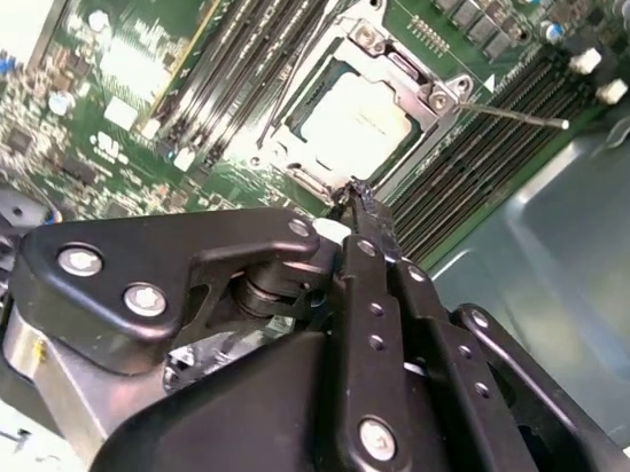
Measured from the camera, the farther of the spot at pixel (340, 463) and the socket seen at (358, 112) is the socket seen at (358, 112).
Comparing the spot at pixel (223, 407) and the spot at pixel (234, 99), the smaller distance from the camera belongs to the spot at pixel (223, 407).
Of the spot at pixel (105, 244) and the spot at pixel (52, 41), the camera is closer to the spot at pixel (105, 244).
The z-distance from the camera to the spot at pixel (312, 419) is 0.072 m.
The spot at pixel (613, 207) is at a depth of 0.187 m.
